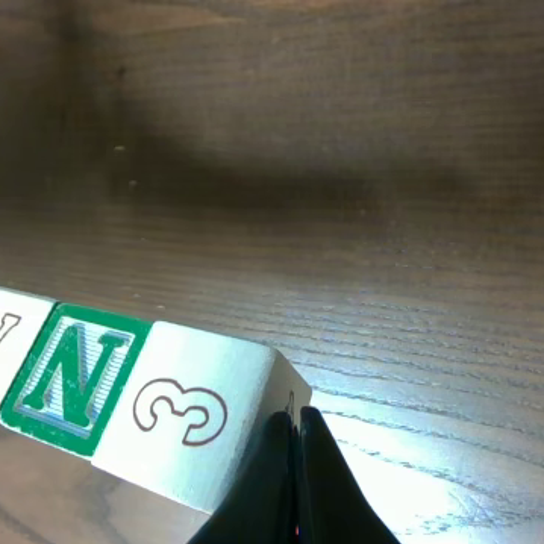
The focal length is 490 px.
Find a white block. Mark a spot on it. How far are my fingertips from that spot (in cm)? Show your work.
Where the fingertips would meet: at (281, 451), depth: about 9.5 cm
White block: at (214, 381), depth: about 9.2 cm
Ahead = object depth - fingertip depth = 9.2 - 9.5 = -0.3 cm
Right of the fingertips: about -1.2 cm
Down from the fingertips: about -1.4 cm
Total distance = sqrt(ahead^2 + right^2 + down^2) = sqrt((-0.3)^2 + (-1.2)^2 + (-1.4)^2) = 1.9 cm
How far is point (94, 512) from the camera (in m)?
0.236
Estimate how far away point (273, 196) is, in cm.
20.1
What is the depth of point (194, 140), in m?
0.212
